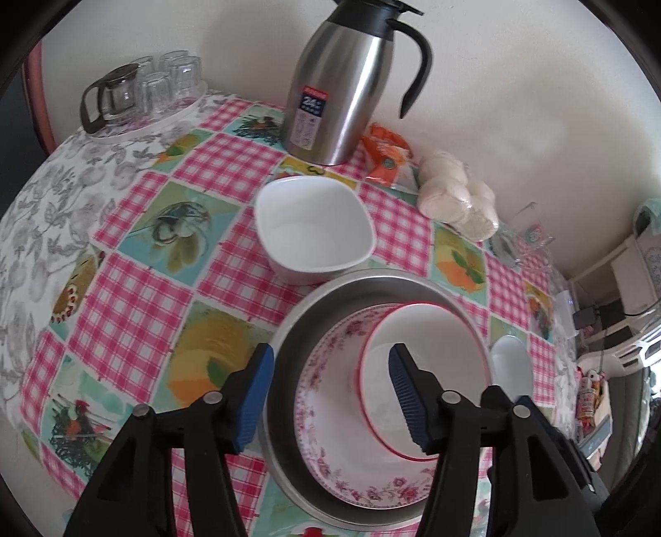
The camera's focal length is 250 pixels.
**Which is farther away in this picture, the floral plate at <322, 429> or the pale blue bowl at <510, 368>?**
pale blue bowl

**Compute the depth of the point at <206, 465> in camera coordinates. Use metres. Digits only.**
0.047

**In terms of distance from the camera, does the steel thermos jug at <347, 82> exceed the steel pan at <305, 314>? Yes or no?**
yes

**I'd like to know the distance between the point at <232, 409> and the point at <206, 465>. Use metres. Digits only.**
0.025

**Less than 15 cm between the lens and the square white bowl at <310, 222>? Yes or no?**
no

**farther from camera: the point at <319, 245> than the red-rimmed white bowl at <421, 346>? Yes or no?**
yes

